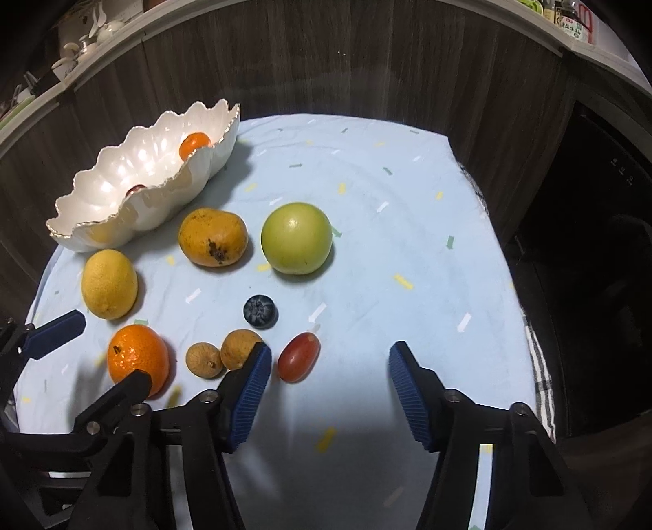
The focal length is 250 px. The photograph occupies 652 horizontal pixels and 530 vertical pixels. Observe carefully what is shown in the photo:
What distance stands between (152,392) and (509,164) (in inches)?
29.92

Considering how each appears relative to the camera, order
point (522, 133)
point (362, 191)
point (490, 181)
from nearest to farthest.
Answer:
1. point (362, 191)
2. point (522, 133)
3. point (490, 181)

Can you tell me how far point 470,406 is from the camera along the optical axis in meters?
0.07

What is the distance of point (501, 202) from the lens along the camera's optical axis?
1.868 feet

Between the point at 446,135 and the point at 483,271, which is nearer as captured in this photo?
the point at 483,271

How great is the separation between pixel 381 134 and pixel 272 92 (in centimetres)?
30.2

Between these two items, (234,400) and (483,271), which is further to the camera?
(483,271)

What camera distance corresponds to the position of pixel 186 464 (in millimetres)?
45

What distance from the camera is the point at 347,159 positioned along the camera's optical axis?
0.853ft

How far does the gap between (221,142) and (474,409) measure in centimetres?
26.3

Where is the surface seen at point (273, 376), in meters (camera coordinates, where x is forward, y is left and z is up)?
(0.134, 0.032, -0.055)

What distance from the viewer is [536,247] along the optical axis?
49.7 centimetres

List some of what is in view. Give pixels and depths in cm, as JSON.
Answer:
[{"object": "red grape", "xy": [298, 362], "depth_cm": 12.9}]

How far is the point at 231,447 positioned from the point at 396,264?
15.1 centimetres

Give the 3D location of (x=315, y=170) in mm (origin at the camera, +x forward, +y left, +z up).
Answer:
(248, 15, 117)

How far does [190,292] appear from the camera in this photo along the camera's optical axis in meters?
0.17

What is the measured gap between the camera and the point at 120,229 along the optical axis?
158 mm

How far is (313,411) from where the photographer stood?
123mm
